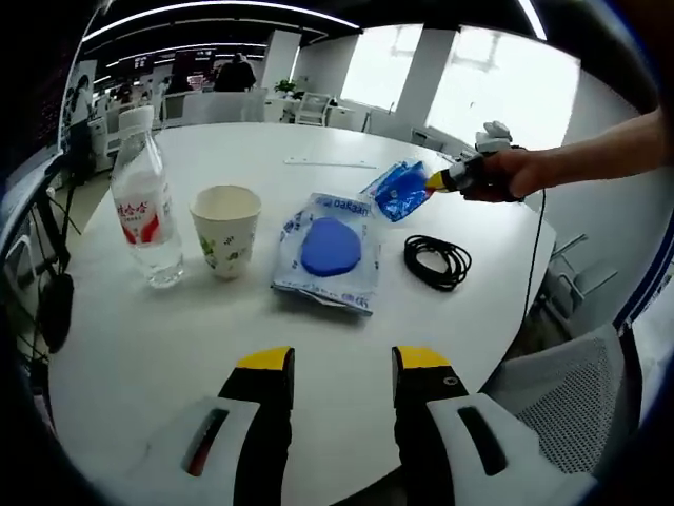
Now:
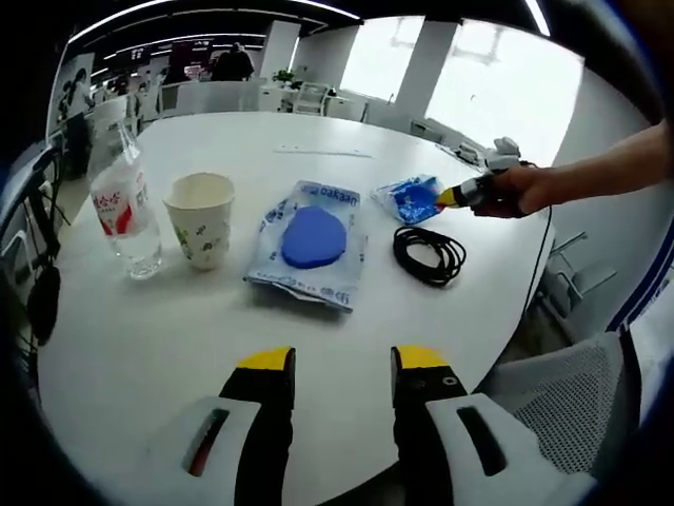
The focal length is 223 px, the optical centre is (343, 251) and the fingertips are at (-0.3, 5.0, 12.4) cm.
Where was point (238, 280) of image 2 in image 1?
[263, 288]
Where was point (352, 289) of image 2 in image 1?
[370, 294]
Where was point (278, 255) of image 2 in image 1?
[299, 264]
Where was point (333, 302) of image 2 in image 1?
[354, 306]
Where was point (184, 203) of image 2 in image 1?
[211, 215]
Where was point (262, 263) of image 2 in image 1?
[285, 271]
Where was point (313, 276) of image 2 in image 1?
[332, 283]
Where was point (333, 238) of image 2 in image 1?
[349, 247]
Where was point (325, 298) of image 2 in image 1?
[347, 303]
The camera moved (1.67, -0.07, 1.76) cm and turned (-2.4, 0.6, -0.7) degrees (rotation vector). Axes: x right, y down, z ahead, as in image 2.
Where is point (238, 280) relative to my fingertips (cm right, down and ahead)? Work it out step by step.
Match in image 1: (263, 288)
Lens distortion: too large to triangulate
Estimated depth ≈ 20.3 cm
Right of the camera ≈ -10.4 cm
Down from the camera ≈ 3.0 cm
From the fingertips = (right, down, depth) - fingertips = (-10.4, 3.0, 20.3) - (-0.3, 5.0, 12.4) = (-10.1, -2.0, 7.9) cm
Is that point where the fingertips would close? no
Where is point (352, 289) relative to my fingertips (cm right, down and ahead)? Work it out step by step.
Match in image 1: (370, 294)
Lens distortion: small
With the camera's turn undone = (370, 294) rotated by (2.4, -0.6, 0.7) degrees = (367, 285)
Disparity in x = 367 - 352 = 15 px
Pixels from centre = 367 - 343 = 24 px
Depth = (focal length × move right - pixels from centre × move ahead) / disparity = (223 × 1.67 - 24 × 1.76) / 15 = (372.41 - 42.24) / 15 = 330.17 / 15 = 22.0 cm
Right of the camera = (x - centre x) × depth / focal length = (352 - 343) × 22.0 / 223 = 0.9 cm
Down from the camera = (y - centre y) × depth / focal length = (289 - 251) × 22.0 / 223 = 3.7 cm
From the fingertips = (right, down, depth) - fingertips = (0.9, 3.7, 22.0) - (-0.3, 5.0, 12.4) = (1.2, -1.3, 9.6) cm
Is that point where the fingertips would close? no
